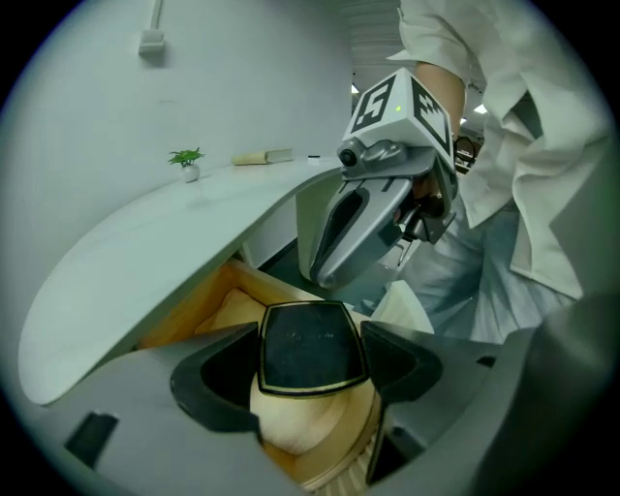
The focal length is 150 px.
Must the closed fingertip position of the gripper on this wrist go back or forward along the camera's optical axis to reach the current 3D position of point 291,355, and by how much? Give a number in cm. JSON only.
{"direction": "back", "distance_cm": 2.7}

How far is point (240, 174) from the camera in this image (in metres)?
0.329

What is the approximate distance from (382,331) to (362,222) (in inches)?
2.96

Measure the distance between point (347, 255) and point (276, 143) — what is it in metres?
0.983

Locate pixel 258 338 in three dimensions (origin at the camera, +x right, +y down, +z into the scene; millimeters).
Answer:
(-38, 65, 94)

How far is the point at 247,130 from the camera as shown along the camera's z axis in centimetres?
59.5

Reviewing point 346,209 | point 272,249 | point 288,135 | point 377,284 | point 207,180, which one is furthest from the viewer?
point 272,249

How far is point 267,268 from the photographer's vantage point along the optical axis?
1.138 meters

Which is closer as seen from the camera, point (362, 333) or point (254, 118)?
point (362, 333)

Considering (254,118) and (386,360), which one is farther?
(254,118)

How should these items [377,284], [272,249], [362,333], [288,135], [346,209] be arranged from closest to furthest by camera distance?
[362,333] → [346,209] → [288,135] → [377,284] → [272,249]

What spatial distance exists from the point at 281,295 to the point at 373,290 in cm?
97.0

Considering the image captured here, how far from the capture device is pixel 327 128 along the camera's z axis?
3.832 ft

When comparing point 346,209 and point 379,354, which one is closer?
point 379,354

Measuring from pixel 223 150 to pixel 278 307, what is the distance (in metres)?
0.773

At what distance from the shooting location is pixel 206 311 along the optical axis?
242mm

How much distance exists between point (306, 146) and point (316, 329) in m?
1.277

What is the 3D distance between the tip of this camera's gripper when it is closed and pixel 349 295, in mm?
944

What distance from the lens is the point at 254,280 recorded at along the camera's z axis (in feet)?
0.802

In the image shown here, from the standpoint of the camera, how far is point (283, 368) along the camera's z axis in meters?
0.074

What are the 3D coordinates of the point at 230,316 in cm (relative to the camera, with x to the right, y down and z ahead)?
(-16.0, 13.3, 25.5)

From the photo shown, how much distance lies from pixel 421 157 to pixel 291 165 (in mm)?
420

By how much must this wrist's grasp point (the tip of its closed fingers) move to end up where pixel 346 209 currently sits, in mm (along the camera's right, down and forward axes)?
(29, -95, 36)

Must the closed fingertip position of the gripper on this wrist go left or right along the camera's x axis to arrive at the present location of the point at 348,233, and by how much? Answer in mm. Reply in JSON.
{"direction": "right", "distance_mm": 21}

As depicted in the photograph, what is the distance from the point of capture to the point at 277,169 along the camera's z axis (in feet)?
1.180

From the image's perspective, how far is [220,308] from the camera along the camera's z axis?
0.264m

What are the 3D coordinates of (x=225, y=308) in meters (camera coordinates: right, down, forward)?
(-0.175, 0.121, 0.264)
